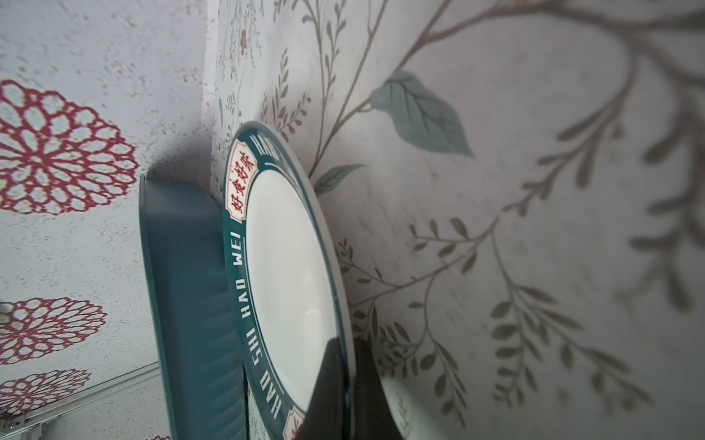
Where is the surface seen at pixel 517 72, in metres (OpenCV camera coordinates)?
(0.035, -0.028, 0.052)

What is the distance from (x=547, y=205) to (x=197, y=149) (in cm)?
40.8

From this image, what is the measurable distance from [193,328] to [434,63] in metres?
0.262

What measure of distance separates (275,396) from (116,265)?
44.3cm

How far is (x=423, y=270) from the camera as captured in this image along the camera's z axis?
0.076m

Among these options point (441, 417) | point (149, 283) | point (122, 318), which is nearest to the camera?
point (441, 417)

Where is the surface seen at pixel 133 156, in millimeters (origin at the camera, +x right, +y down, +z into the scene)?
(-284, -71, 321)

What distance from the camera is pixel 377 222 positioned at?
9.0cm

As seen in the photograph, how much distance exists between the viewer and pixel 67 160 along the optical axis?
28.9 centimetres

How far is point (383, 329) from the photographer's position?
93 millimetres

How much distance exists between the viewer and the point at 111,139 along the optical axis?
0.296 meters

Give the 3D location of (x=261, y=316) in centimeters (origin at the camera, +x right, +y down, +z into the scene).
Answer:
(-7.2, 7.8, 19.9)

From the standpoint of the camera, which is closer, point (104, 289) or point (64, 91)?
point (64, 91)

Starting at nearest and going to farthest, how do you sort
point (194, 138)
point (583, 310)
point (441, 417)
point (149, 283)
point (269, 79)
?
point (583, 310)
point (441, 417)
point (269, 79)
point (149, 283)
point (194, 138)

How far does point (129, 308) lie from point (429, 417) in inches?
26.76

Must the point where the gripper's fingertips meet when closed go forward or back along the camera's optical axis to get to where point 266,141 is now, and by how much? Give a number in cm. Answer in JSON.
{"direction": "forward", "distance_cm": 3.2}

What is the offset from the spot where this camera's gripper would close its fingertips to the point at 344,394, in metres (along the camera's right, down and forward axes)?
(-0.001, 0.000, -0.020)

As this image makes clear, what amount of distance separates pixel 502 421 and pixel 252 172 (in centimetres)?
15.9

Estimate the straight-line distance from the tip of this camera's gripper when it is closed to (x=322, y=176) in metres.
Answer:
0.071

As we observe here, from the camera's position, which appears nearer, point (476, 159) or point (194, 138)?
point (476, 159)

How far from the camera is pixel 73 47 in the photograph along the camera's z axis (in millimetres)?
229

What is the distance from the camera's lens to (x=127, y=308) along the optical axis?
1.714 feet

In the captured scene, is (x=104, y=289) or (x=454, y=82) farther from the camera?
(x=104, y=289)

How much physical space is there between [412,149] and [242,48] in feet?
0.579

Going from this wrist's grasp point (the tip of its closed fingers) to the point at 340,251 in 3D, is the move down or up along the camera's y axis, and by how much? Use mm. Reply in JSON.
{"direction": "up", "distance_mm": 35}

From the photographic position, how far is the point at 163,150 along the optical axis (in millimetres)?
334

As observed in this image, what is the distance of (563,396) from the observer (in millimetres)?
51
